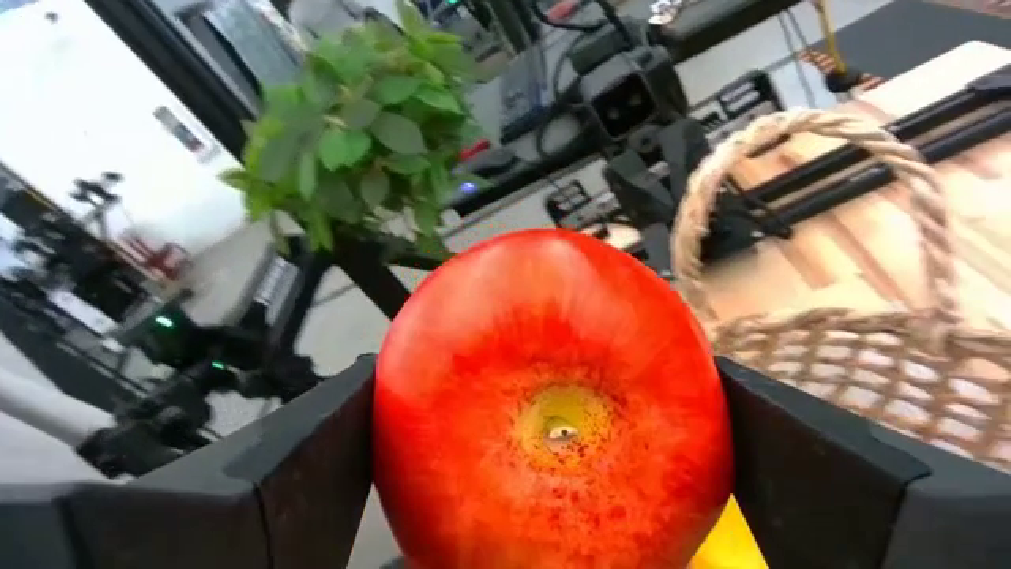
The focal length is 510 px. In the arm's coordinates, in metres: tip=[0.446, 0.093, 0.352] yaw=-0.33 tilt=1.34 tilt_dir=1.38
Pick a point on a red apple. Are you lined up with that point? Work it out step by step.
Red apple: pixel (553, 465)
Going straight down, the gripper lands at: (554, 375)
Gap right in the picture ≈ 0.000 m
Gap up in the picture ≈ -0.025 m
Picture right, in the arm's axes = (cos(yaw), sin(yaw)) = (cos(-0.33), sin(-0.33)) = (0.946, -0.324)
Picture up, in the arm's axes = (-sin(yaw), cos(yaw)) = (0.324, 0.946)
Move = gap right × picture right + gap up × picture up = 0.000 × (0.946, -0.324) + (-0.025) × (0.324, 0.946) = (-0.008, -0.024) m
Goal = tip + move = (0.446, 0.093) + (-0.008, -0.024) = (0.438, 0.069) m
Length of the move = √((-0.008)² + (-0.024)²) = 0.025 m
Lined up (within 0.02 m)? 0.025 ≥ 0.02, so no
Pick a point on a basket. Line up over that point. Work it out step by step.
Basket: pixel (910, 369)
Going straight down, the gripper lands at: (554, 375)
Gap right in the picture ≈ 0.124 m
Gap up in the picture ≈ 0.130 m
Picture right, in the arm's axes = (cos(yaw), sin(yaw)) = (cos(-0.33), sin(-0.33)) = (0.946, -0.324)
Picture up, in the arm's axes = (-sin(yaw), cos(yaw)) = (0.324, 0.946)
Move = gap right × picture right + gap up × picture up = 0.124 × (0.946, -0.324) + 0.130 × (0.324, 0.946) = (0.159, 0.083) m
Goal = tip + move = (0.446, 0.093) + (0.159, 0.083) = (0.605, 0.176) m
Length of the move = √(0.159² + 0.083²) = 0.179 m
Lined up before the move (within 0.02 m)? 0.179 ≥ 0.02, so no
